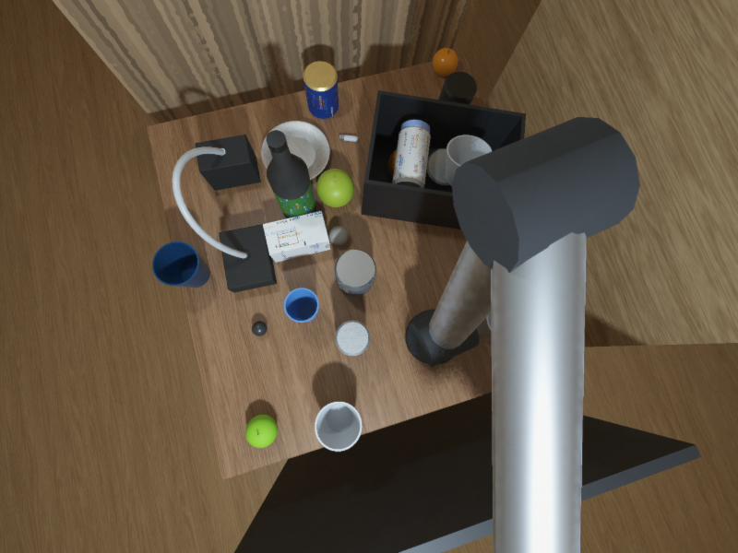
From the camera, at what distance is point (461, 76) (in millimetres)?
858

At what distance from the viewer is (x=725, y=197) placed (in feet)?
2.083

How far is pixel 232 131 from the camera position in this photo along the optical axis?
3.032ft

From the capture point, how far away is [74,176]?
182.1 centimetres

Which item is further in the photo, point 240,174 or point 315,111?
point 315,111

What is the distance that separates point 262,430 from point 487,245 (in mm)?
623

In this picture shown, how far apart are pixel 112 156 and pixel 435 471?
196.4cm

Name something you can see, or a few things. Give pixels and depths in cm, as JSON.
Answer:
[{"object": "bottle", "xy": [289, 178], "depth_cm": 68.0}, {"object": "ball", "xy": [338, 235], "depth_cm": 84.3}, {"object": "can", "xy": [321, 89], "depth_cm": 83.7}, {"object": "box", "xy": [296, 236], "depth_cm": 80.8}]

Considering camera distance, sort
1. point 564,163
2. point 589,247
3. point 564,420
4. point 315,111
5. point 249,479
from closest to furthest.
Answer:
point 564,163
point 564,420
point 315,111
point 589,247
point 249,479

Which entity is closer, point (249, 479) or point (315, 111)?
point (315, 111)

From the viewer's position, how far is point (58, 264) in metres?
1.738

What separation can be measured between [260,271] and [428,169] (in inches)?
16.57

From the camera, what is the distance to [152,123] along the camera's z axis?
6.211ft

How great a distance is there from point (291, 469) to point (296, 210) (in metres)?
0.911

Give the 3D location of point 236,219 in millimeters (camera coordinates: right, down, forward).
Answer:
(-300, -129, 882)

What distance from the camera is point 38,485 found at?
5.131ft

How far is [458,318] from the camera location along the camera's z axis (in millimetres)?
517

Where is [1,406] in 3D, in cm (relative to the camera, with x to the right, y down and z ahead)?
(-152.4, 54.1, 161.3)
